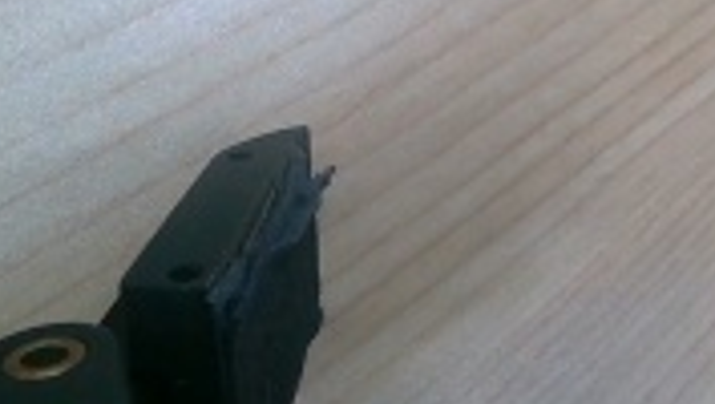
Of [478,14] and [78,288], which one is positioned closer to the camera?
[78,288]

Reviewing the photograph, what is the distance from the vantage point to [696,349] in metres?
0.13

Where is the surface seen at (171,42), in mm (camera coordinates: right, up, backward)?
(-22, 19, -109)

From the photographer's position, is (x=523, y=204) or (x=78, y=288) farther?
(x=523, y=204)

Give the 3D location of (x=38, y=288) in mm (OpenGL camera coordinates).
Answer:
(-34, -9, -100)

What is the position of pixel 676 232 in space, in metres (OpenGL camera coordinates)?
(0.049, -0.005, -0.131)

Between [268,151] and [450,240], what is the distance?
29 mm

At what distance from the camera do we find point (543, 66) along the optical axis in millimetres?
127

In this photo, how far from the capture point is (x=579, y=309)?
12.3 centimetres

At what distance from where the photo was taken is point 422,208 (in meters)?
0.12

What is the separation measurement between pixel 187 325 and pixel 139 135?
0.04 metres

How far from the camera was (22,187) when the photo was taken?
101 millimetres

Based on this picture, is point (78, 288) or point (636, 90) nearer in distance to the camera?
point (78, 288)

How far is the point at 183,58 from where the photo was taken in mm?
109

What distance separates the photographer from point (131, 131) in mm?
106

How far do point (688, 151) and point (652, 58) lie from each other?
16mm

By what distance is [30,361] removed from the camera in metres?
0.07

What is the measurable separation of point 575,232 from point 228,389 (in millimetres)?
68

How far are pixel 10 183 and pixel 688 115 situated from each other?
98 mm

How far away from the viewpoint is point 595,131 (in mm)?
128

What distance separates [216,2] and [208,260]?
0.159 ft
